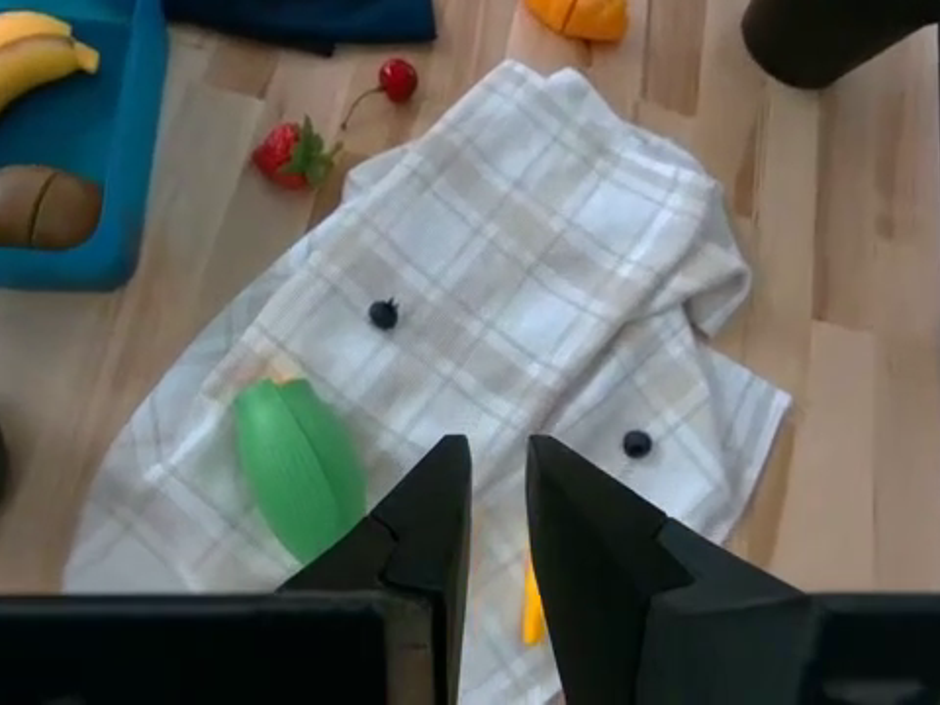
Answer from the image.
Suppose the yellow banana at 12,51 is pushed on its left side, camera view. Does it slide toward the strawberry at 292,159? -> yes
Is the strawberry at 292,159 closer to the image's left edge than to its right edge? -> yes
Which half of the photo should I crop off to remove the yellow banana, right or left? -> left
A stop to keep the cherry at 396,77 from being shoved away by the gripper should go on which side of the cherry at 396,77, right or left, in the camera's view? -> left
